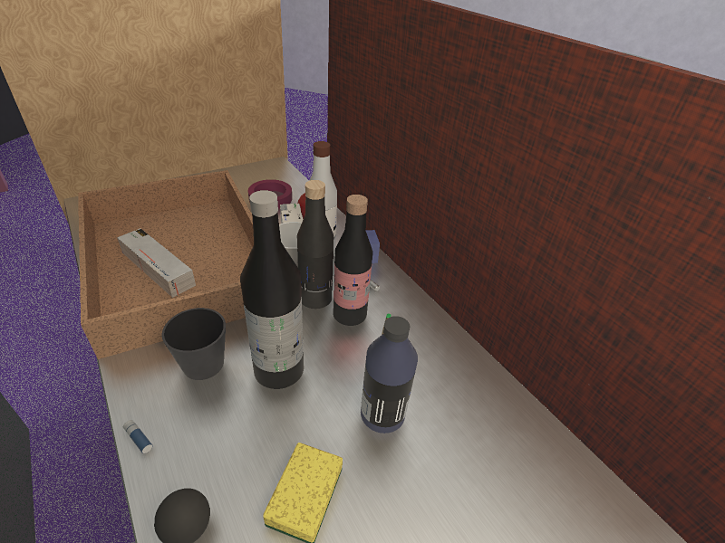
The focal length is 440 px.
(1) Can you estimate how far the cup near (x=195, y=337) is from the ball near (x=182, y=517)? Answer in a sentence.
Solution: I get 27.8 cm.
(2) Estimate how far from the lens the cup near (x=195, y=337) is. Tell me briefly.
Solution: Maybe 67.6 cm.
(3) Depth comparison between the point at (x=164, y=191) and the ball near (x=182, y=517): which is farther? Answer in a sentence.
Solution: That's the point at (x=164, y=191).
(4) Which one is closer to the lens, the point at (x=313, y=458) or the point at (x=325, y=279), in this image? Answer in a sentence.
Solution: That's the point at (x=313, y=458).
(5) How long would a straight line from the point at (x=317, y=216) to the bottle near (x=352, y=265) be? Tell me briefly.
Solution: Around 9.3 cm.
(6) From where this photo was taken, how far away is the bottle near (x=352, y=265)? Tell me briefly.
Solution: Close to 67.1 cm.
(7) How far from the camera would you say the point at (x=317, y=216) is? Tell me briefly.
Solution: Maybe 67.6 cm.
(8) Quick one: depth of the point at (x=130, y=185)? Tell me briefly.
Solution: Roughly 92.3 cm from the viewpoint.
